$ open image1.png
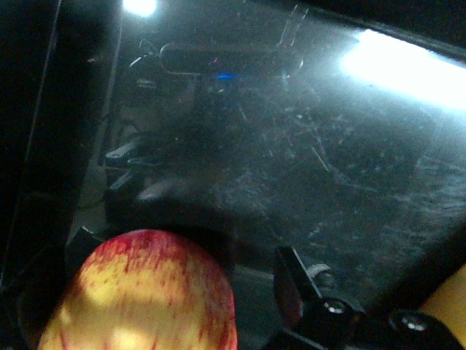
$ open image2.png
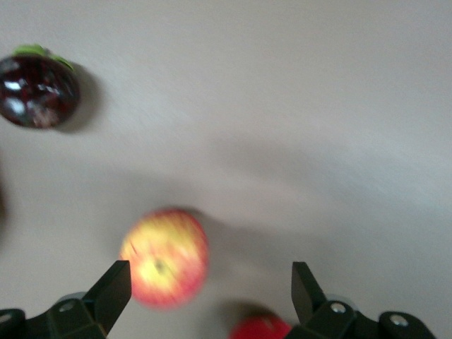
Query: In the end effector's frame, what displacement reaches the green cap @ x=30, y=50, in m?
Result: Shift 0.146 m to the left, 0.153 m up and 0.063 m forward.
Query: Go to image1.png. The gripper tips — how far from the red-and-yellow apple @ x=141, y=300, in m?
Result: I'd put it at 0.054 m.
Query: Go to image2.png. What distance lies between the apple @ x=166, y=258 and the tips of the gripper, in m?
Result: Approximately 0.055 m.
